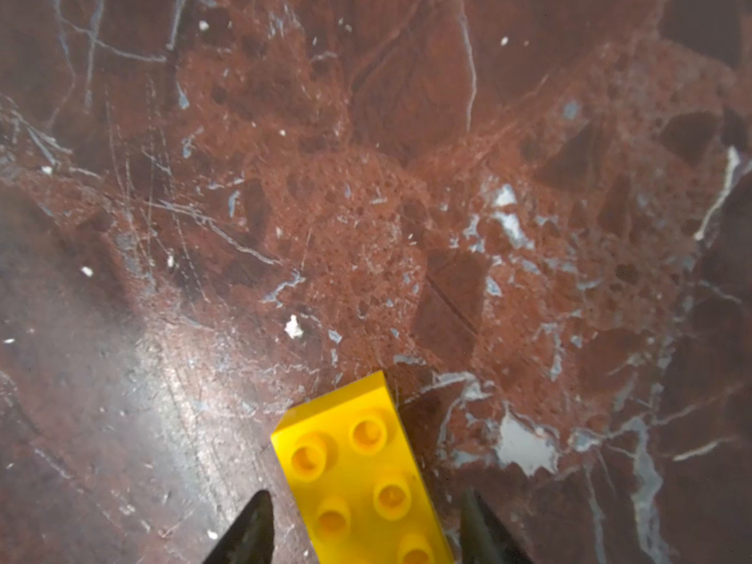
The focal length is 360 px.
I want to know how far the yellow brick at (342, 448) is from the camera. Use mm. No need to be exact.
Answer:
91 mm.
How far does the yellow brick sit to either side of the jaws (mm)? No need to be exact.
Answer:
Left: 6 mm.
